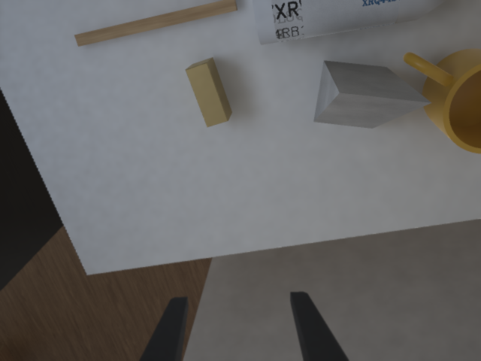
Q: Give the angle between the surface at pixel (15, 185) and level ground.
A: ~90°
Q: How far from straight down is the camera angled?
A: ~25°
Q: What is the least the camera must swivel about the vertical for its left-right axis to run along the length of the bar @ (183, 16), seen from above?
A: ~12°
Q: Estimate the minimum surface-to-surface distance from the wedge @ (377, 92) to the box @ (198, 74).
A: ~8.6 cm
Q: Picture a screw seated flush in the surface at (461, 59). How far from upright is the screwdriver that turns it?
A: ~89°
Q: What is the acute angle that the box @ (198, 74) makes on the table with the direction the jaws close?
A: ~73°
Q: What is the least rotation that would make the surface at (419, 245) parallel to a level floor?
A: ~90°
